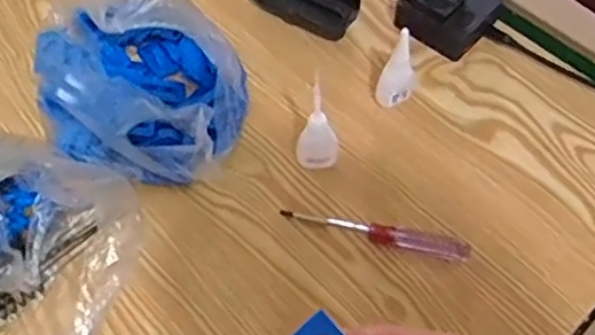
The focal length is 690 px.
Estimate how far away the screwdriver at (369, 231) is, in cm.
55.4
